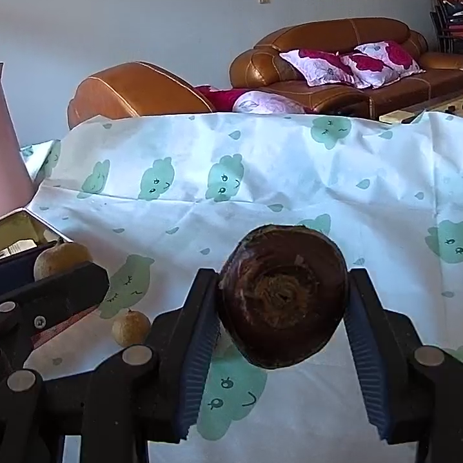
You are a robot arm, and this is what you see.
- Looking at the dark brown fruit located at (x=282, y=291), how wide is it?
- ~0.037 meters
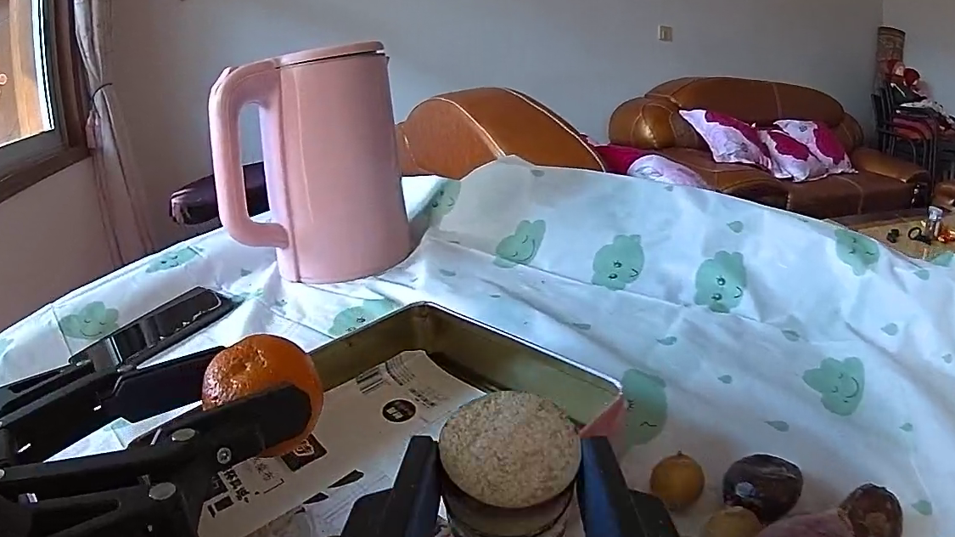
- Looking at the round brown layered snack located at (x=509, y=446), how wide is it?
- ~0.031 meters
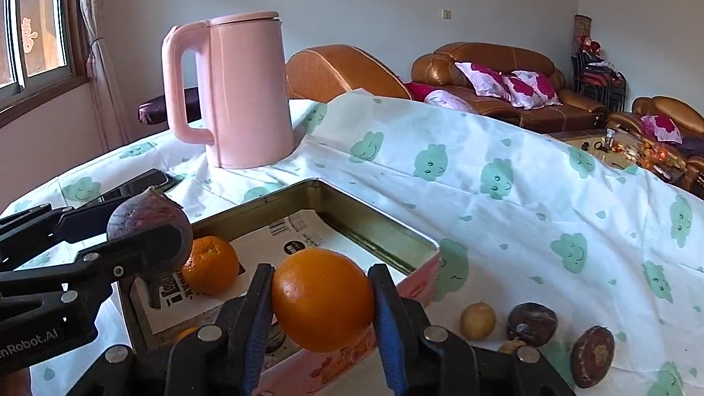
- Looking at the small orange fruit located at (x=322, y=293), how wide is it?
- ~0.034 meters
